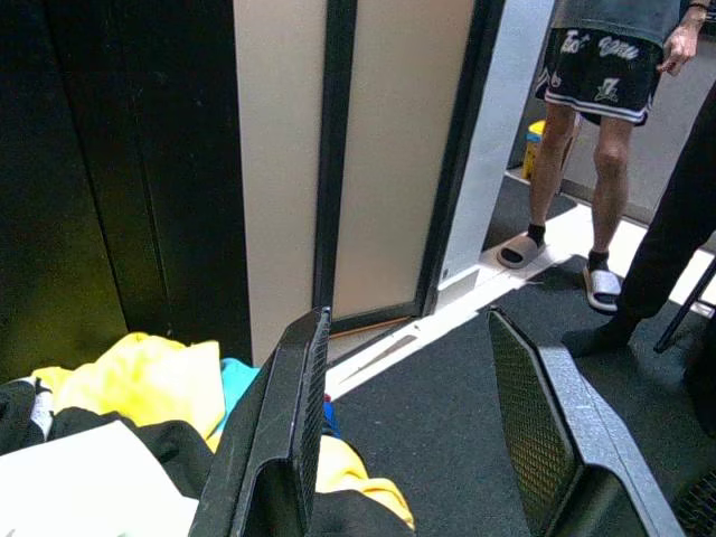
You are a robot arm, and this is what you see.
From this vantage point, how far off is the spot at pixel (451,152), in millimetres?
1014 mm
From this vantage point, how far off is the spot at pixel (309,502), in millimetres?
81 mm
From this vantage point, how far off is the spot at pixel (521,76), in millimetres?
1024 mm
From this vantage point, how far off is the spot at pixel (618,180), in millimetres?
1189 mm
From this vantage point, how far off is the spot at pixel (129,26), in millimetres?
295 mm
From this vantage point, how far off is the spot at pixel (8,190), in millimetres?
286 mm
